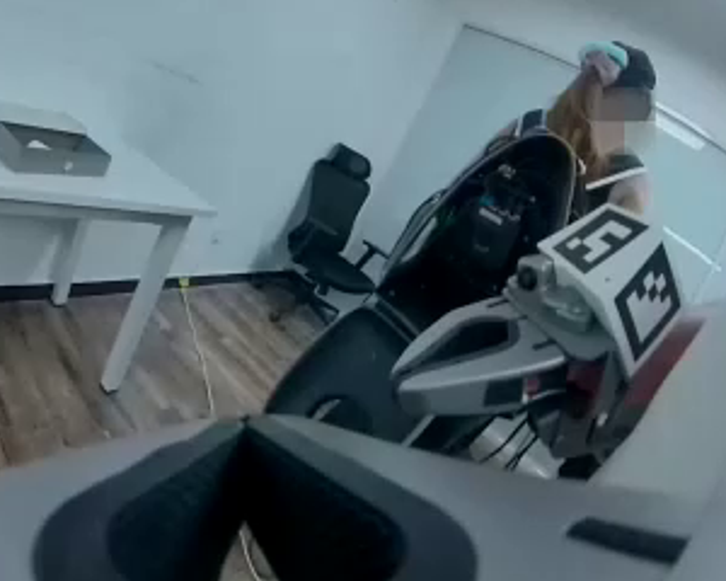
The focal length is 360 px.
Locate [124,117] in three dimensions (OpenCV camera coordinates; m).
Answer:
(-0.791, -0.599, 0.976)

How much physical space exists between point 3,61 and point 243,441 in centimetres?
117.8

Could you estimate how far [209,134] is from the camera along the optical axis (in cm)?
136.4

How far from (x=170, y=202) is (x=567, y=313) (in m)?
0.806

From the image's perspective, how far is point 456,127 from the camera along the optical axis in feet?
7.980

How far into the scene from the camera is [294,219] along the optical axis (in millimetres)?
2415

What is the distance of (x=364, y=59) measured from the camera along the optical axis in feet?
6.612

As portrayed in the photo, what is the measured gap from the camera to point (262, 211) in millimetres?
2061

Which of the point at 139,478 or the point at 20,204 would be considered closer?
the point at 139,478

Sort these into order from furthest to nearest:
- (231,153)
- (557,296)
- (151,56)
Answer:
(231,153) > (151,56) > (557,296)

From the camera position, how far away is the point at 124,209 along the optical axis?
0.633m

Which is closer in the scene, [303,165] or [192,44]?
[192,44]

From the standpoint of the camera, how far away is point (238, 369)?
5.352 feet

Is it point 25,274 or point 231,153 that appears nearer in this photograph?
point 25,274

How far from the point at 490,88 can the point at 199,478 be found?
278.8 cm

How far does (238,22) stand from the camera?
1.143m

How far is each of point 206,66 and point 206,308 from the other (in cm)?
123.9

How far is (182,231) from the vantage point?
0.867m

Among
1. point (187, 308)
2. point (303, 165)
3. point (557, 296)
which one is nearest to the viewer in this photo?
point (557, 296)

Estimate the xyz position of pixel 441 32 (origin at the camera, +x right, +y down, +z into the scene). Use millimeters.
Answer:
(681, -1813, 2360)

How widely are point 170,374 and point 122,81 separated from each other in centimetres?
112.4

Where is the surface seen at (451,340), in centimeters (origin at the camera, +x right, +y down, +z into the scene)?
(6.5, 3.6, 28.1)

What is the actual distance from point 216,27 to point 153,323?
1298 mm
